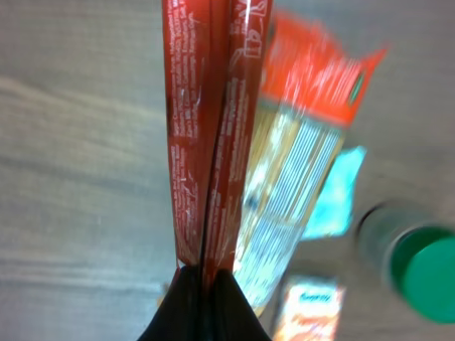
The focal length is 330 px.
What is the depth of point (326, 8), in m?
0.275
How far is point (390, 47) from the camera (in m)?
0.279
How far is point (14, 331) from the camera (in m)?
0.342
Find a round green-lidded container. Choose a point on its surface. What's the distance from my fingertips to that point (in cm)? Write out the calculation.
Where the fingertips would meet: pixel (209, 284), depth ≈ 9.5 cm
Round green-lidded container: pixel (436, 266), depth ≈ 22.2 cm
Ahead = object depth − fingertip depth = 22.2 − 9.5 = 12.7 cm
Right of the fingertips ≈ 15.6 cm
Down from the fingertips ≈ 3.5 cm
Distance = √(ahead² + right² + down²) = √(12.7² + 15.6² + 3.5²) = 20.4 cm
